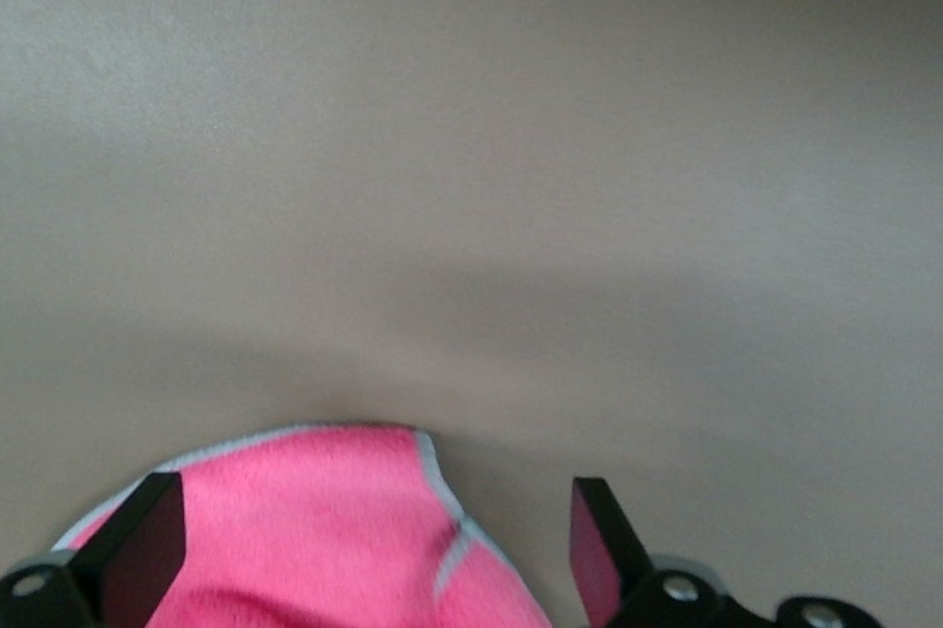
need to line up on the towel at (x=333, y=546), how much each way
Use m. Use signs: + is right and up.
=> (-0.03, -0.07)
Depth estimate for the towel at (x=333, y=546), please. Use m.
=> 0.26
